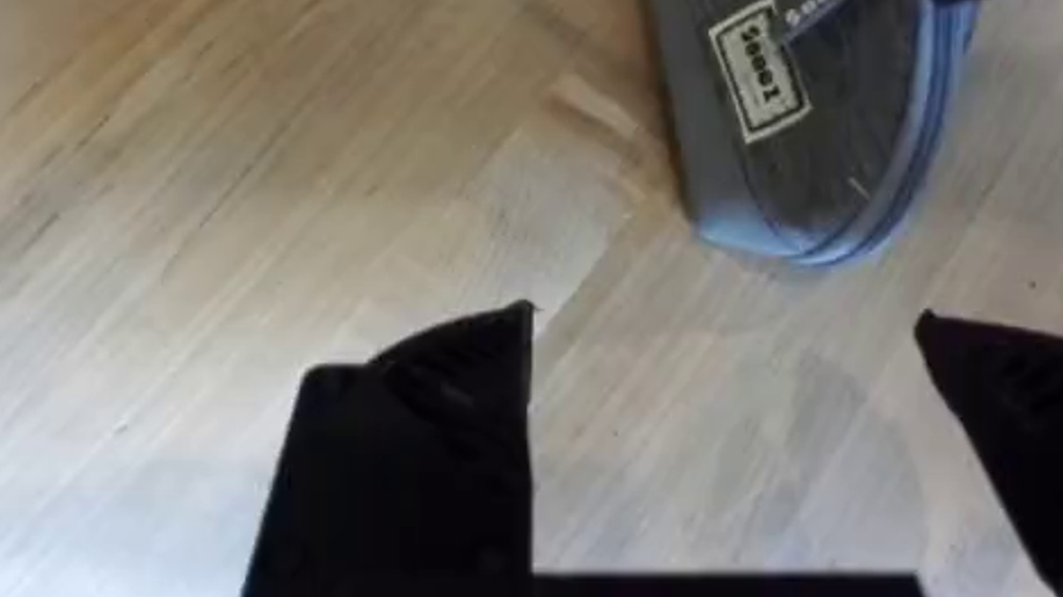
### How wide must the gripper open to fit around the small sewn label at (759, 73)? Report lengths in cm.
1.8 centimetres

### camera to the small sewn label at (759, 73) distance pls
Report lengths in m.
0.234 metres

